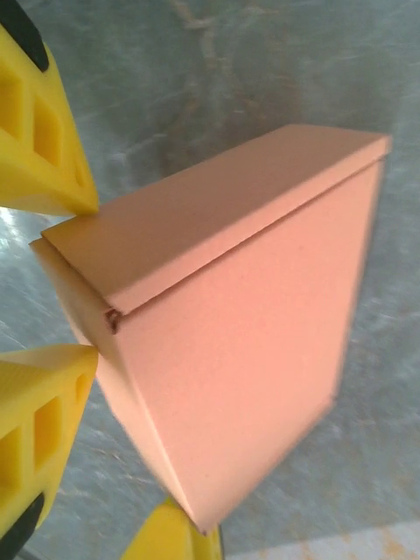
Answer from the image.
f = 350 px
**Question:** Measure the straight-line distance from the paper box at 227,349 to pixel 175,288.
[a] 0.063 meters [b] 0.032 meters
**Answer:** b

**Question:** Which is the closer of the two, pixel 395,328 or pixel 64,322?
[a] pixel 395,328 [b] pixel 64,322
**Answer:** b

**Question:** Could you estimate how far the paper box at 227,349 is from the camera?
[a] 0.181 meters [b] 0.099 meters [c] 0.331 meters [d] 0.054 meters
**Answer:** b

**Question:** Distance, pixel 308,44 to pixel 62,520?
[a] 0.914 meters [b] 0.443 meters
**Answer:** b

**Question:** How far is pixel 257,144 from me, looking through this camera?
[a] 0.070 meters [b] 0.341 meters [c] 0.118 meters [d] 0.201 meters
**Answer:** c

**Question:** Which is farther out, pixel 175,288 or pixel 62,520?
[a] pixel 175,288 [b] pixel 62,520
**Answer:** b

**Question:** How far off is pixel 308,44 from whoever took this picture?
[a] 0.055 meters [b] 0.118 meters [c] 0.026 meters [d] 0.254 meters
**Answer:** b

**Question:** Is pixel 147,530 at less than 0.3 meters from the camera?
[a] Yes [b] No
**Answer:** a

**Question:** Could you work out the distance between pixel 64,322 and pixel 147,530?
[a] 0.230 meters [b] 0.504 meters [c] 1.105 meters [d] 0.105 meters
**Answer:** d

